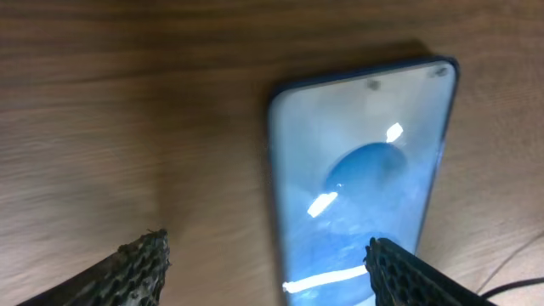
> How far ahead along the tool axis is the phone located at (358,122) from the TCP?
Around 25 mm
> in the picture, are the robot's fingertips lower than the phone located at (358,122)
Yes
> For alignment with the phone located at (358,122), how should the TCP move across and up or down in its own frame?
Right by 32 mm / up by 38 mm
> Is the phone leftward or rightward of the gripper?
Right
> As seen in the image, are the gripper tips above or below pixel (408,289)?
Above
